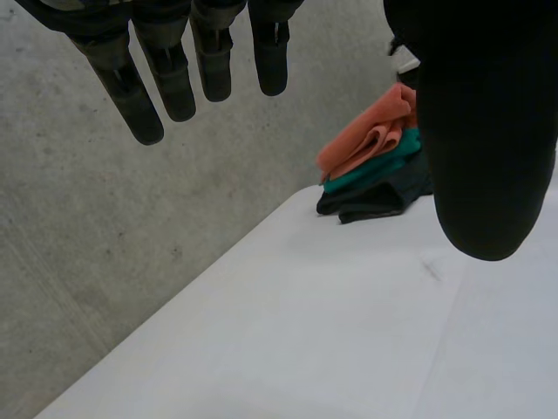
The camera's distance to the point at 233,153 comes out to 34 inches.
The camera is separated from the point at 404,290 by 16 inches.
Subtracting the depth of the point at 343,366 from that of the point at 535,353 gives -3 inches.
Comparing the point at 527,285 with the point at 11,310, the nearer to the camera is the point at 527,285.
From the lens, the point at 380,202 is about 24 inches away.
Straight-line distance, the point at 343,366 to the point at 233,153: 25 inches.
